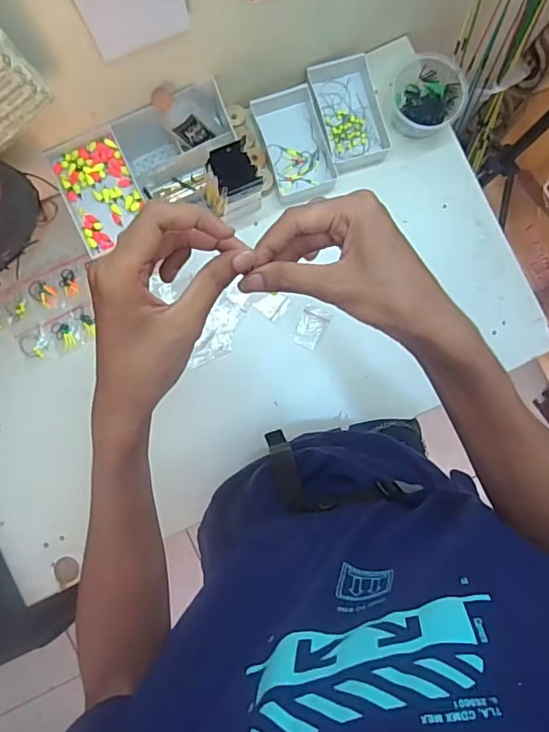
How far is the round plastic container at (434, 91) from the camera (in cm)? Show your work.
Edge pixels: (423, 54), (423, 138)
Real size ~ 11.7 cm
Apparent size = 138 - 54 = 84 px
Focal length ~ 520 px
Distance = focal length * real size / apparent size = 520 * 11.7 / 84 = 72.4 cm
